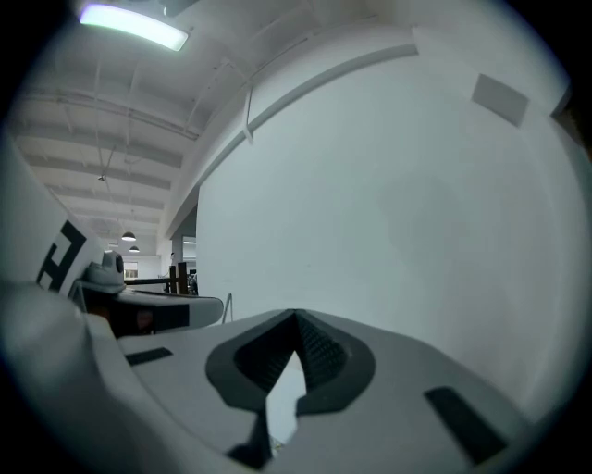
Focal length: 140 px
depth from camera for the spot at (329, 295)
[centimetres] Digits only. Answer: 47.3
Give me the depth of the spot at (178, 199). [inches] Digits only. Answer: 80.7
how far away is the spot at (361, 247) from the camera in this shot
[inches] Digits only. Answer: 16.9
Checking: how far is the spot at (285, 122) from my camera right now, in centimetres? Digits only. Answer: 70.9
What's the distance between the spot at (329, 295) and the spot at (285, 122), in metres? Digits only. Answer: 0.960
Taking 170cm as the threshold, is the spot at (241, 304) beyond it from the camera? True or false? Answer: False.
